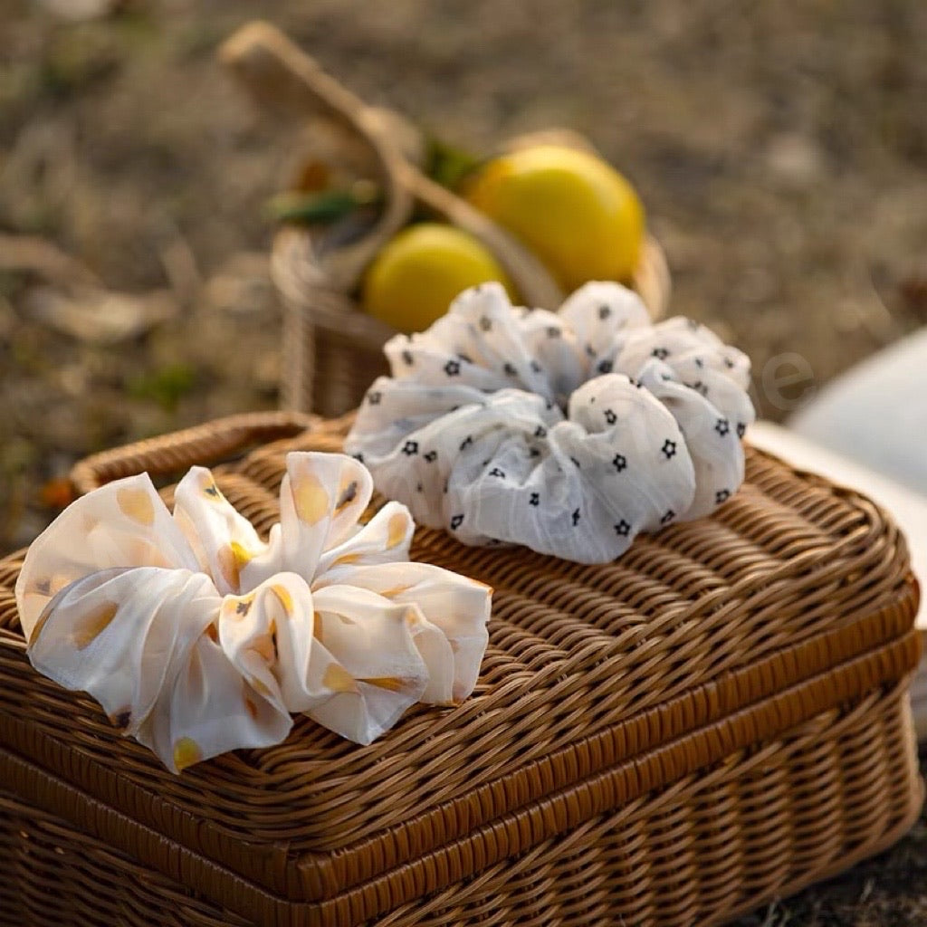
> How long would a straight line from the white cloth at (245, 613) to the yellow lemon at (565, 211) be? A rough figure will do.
14 inches
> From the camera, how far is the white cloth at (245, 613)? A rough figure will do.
30 inches
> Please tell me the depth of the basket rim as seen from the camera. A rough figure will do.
41 inches
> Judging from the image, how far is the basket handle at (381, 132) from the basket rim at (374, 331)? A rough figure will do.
4 inches
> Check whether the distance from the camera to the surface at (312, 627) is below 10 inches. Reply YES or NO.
NO
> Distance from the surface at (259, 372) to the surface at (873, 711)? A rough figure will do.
19 inches
